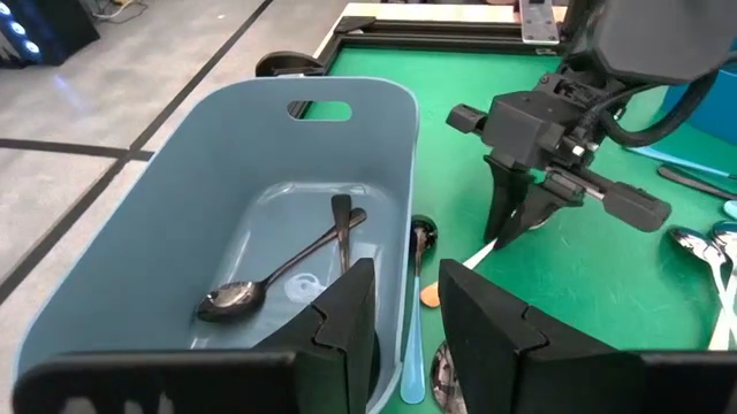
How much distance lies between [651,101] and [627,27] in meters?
0.34

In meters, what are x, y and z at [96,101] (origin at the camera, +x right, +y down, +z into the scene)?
(-1.573, -0.620, 2.101)

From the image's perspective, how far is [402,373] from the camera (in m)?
0.27

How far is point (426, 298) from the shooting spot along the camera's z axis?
30.4cm

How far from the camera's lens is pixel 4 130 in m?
1.97

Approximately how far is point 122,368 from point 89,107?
2.62 m

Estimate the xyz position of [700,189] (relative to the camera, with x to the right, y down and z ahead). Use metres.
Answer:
(0.318, -0.021, 0.357)

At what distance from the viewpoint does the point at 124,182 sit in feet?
5.38

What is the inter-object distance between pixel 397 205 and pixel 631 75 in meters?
0.21

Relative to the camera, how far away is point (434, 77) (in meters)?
0.52

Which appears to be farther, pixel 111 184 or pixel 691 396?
pixel 111 184

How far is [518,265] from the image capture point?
321mm

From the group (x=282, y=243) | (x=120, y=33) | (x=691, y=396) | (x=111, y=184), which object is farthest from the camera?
(x=120, y=33)

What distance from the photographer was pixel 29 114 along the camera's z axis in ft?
6.75

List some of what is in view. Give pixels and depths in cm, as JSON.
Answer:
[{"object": "grey-blue bin", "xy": [230, 173], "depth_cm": 34.5}]

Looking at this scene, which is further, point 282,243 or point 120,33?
point 120,33

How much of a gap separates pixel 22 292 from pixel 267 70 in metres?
1.42

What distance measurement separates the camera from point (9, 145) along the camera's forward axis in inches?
74.05
